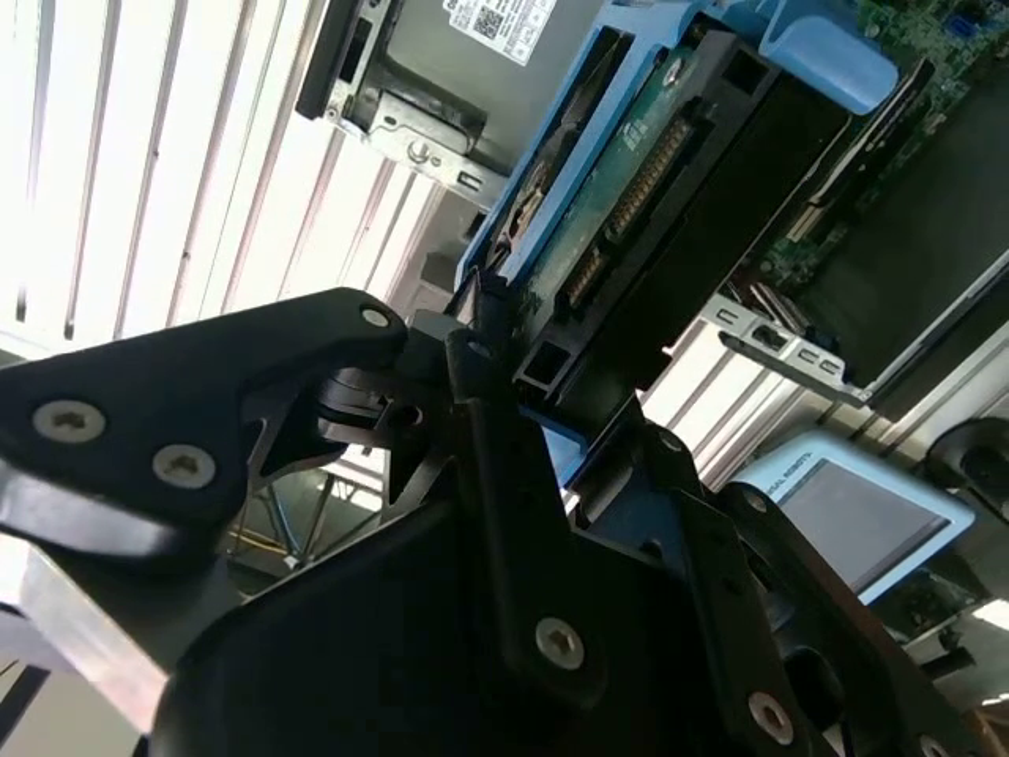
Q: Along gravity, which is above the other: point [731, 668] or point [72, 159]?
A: point [731, 668]
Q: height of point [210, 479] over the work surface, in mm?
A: 416
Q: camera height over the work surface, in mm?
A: 466
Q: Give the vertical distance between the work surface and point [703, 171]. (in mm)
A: 355
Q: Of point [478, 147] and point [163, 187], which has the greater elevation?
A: point [478, 147]
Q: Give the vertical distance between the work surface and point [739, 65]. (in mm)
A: 354
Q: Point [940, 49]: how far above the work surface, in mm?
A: 19
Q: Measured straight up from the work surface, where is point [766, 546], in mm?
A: 388
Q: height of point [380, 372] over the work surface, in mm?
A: 375
